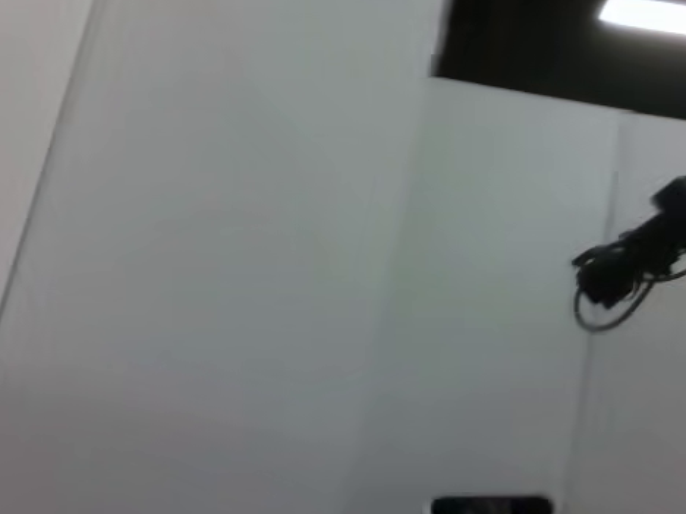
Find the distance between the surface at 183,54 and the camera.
1004 millimeters
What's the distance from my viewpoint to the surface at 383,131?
1002 millimeters
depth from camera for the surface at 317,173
982 millimeters
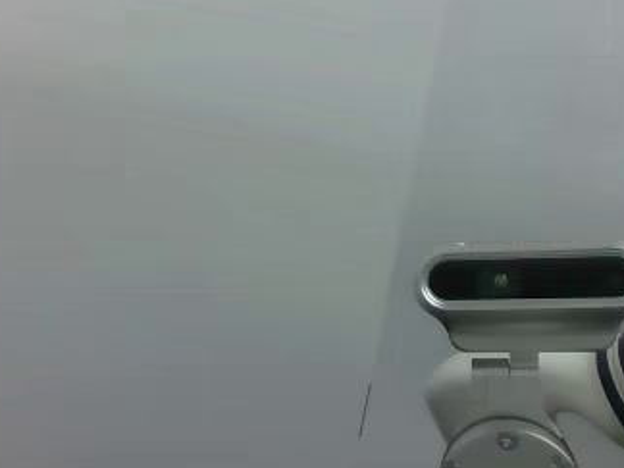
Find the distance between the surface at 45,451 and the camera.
872 millimeters
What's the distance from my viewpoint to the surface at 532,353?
531 millimeters
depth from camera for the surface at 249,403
871 millimeters
